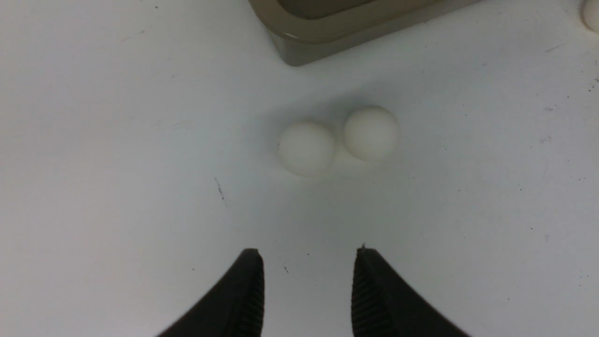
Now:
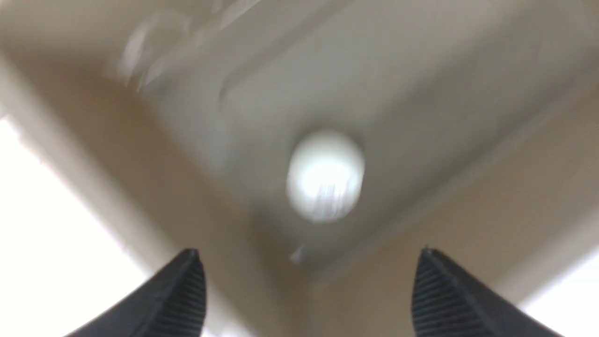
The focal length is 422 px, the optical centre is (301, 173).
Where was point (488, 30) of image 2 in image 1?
out of view
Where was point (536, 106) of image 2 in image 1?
out of view
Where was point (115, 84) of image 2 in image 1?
out of view
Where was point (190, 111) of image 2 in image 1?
out of view
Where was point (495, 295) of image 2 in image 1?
on the gripper
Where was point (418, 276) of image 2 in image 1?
on the gripper
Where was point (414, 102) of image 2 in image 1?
out of view
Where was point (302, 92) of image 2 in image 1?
out of view
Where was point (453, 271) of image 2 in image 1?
on the gripper
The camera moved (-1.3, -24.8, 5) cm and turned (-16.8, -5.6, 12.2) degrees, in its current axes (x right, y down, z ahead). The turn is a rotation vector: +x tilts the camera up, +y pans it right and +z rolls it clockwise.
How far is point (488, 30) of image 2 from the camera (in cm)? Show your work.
In image 1: out of view, so can't triangulate
Depth by eye: about 24.4 cm
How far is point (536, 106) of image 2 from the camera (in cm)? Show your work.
In image 1: out of view, so can't triangulate
Depth by eye: about 24.4 cm
